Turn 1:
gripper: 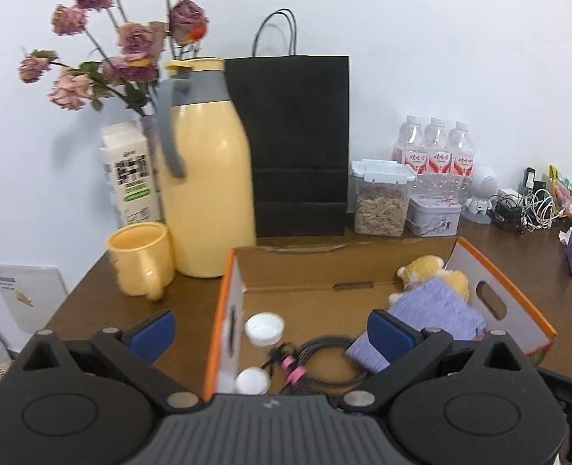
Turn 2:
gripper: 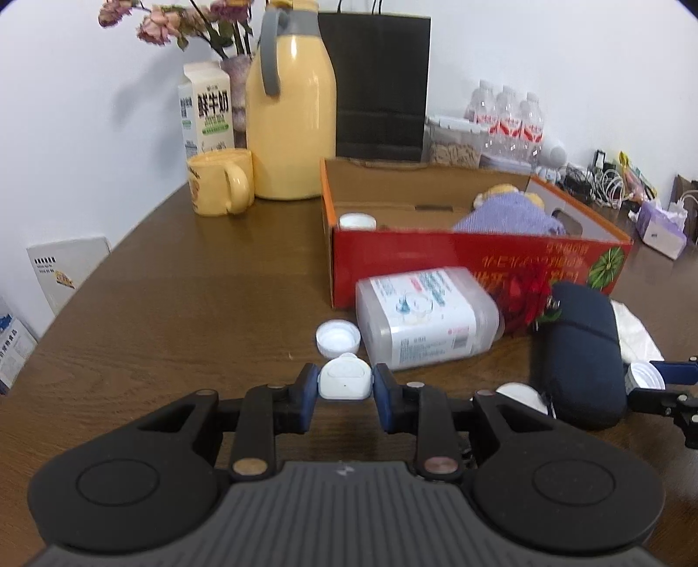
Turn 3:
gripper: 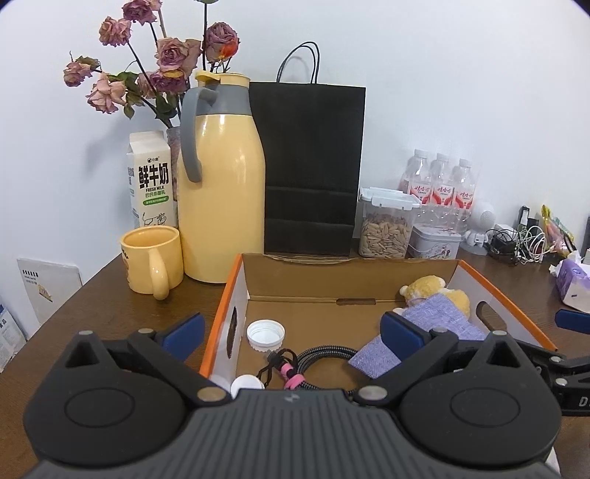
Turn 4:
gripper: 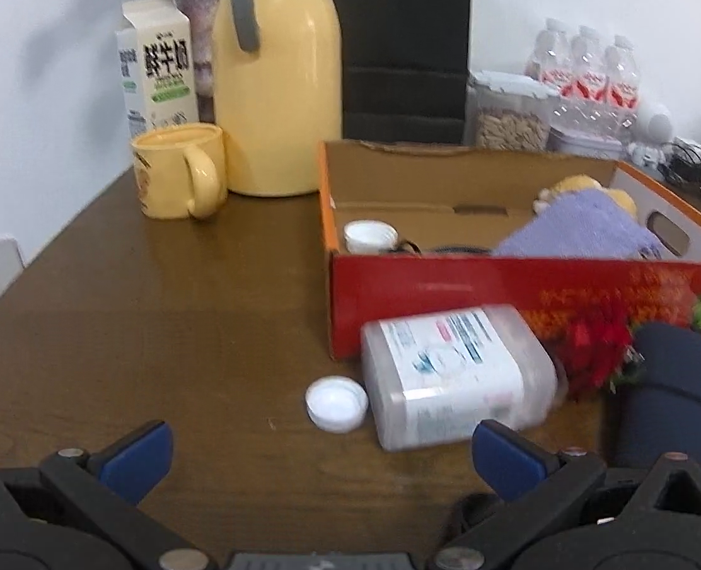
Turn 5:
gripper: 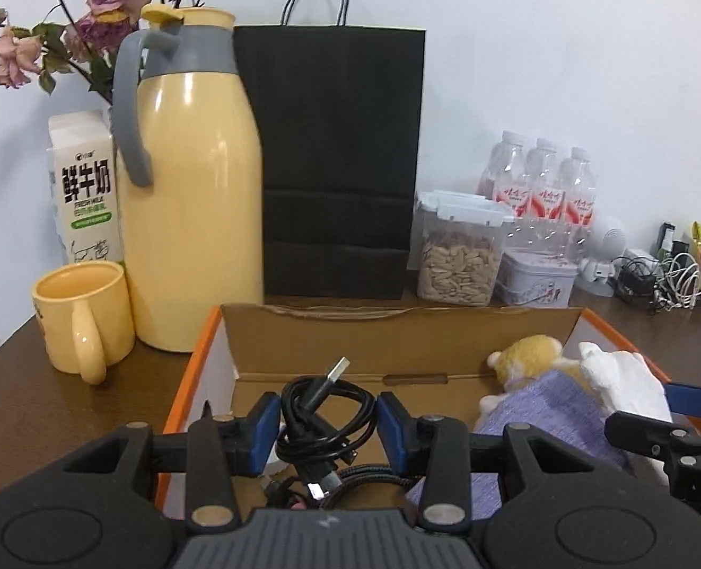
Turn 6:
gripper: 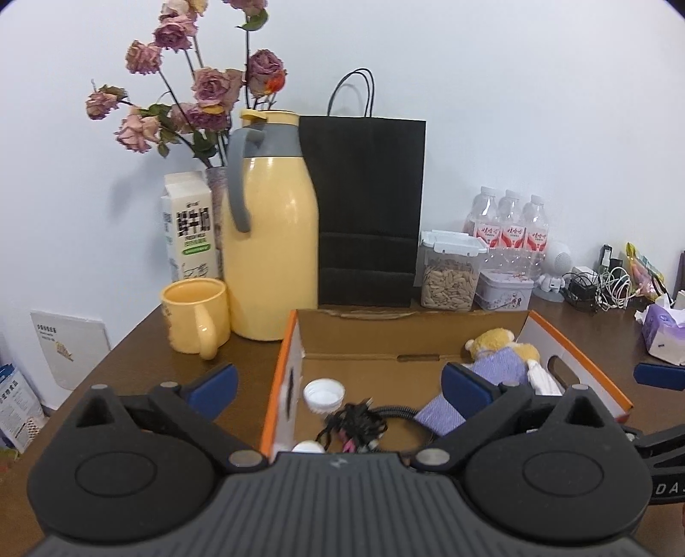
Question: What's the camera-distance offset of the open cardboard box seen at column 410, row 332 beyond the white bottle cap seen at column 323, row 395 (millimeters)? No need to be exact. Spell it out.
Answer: Eighty-three millimetres

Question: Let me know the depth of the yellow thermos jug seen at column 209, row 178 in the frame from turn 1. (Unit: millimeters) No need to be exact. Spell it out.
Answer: Three hundred eighty-three millimetres

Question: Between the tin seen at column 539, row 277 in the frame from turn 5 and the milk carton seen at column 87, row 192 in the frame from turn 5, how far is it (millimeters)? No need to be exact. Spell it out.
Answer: Five hundred fifty-nine millimetres

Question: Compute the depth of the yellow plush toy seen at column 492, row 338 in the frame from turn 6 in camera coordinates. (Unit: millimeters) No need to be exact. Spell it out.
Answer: Three hundred sixty-three millimetres

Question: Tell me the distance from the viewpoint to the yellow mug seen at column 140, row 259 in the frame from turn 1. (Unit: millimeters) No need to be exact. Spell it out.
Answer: Three hundred fifty-eight millimetres

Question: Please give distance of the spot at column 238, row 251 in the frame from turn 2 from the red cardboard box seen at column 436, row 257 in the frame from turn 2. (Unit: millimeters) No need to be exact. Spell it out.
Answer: Two hundred eleven millimetres

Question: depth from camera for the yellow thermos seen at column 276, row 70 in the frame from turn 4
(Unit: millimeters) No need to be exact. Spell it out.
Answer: Four hundred twenty-three millimetres

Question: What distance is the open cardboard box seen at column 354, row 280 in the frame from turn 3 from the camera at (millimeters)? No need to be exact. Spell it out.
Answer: Three hundred seventy millimetres

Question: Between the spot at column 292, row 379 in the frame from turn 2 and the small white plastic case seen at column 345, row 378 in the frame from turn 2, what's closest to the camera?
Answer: The small white plastic case seen at column 345, row 378 in the frame from turn 2

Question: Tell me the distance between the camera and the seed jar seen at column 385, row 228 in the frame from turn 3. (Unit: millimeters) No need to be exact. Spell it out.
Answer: Five hundred five millimetres

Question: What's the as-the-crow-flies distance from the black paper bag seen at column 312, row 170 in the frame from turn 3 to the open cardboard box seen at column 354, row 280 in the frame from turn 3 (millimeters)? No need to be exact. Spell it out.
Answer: Two hundred twenty-eight millimetres

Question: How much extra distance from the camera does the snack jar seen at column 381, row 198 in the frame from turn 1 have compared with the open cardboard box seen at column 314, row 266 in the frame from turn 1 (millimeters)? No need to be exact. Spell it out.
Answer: One hundred thirty millimetres

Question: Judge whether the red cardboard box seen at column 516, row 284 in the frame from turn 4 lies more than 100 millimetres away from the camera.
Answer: Yes

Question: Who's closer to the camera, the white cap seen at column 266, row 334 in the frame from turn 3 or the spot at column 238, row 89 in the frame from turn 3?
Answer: The white cap seen at column 266, row 334 in the frame from turn 3

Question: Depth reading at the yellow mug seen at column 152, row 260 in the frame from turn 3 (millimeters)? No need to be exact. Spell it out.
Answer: Three hundred twenty-four millimetres

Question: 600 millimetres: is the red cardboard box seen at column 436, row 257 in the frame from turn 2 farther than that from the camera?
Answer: No

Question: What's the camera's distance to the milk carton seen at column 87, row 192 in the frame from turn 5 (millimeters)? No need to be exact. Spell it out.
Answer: Three hundred fifty-nine millimetres

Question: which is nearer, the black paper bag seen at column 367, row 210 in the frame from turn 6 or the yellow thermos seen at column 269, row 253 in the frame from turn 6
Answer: The yellow thermos

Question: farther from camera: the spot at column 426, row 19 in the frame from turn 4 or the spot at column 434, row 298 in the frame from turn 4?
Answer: The spot at column 426, row 19 in the frame from turn 4

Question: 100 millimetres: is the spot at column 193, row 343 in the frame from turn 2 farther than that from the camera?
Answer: Yes

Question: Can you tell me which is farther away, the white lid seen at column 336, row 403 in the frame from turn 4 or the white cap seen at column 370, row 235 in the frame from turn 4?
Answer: The white cap

